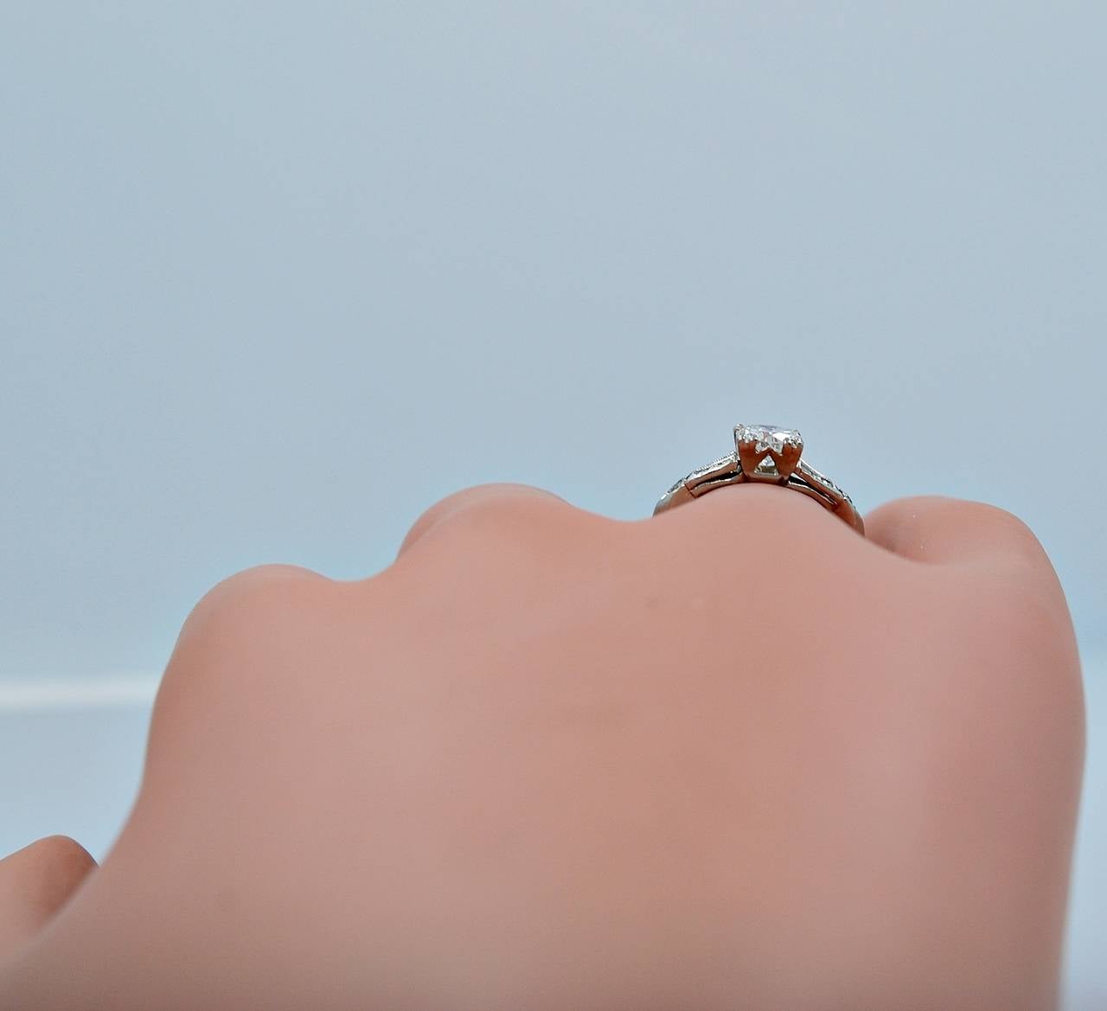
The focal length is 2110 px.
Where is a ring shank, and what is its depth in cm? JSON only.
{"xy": [738, 476], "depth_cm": 19.1}
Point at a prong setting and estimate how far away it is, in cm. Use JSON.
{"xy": [767, 452], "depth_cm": 19.0}
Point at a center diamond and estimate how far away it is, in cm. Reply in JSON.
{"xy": [768, 438], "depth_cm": 19.0}
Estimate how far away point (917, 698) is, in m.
0.151
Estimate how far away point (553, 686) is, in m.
0.151
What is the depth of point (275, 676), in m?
0.152
